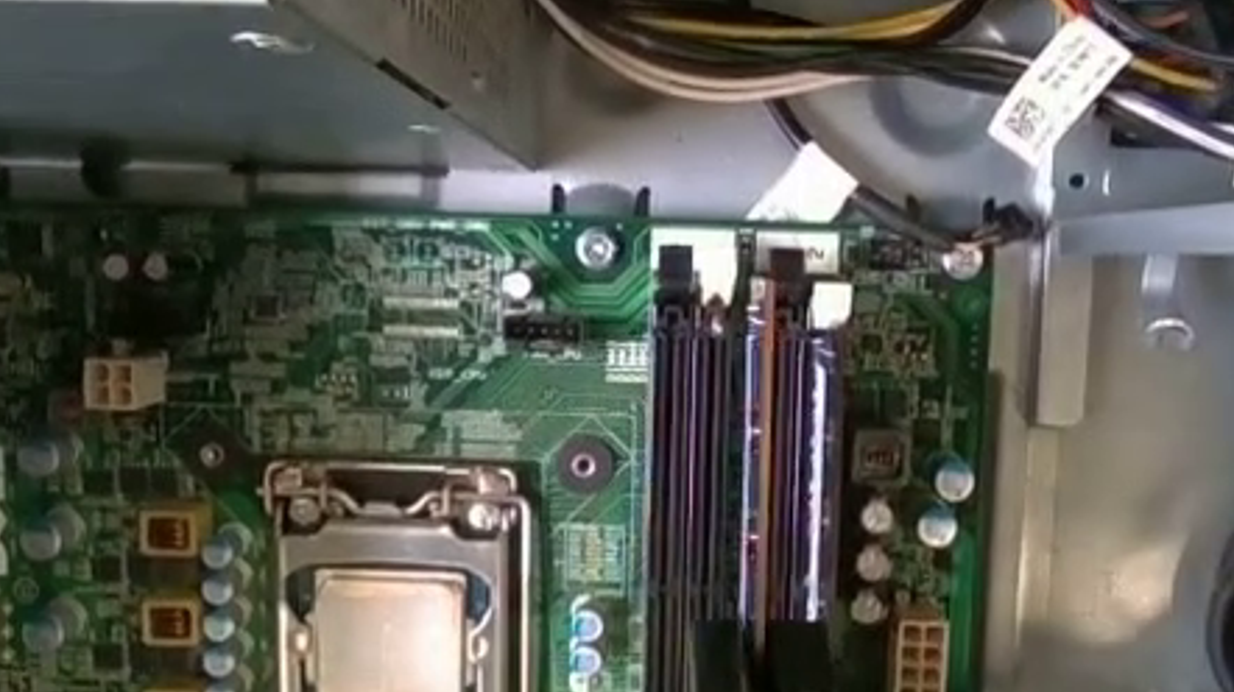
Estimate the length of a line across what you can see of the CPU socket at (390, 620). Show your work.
Physical span ≈ 5.0 cm
Edges: (279, 622), (527, 619)
Apparent span = √((527 − 279)² + (622 − 619)²) = 248 px
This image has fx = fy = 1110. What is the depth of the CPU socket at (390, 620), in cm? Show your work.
Distance from the camera = focal length × physical span / apparent span = 1110 × 5.0 / 248 = 22.4 cm
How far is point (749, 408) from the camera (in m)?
0.20
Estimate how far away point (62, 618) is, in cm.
22.3
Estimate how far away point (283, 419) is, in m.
0.22
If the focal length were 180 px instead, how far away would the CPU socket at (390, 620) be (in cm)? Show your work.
Distance from the camera = focal length × physical span / apparent span = 180 × 5.0 / 248 = 3.6 cm
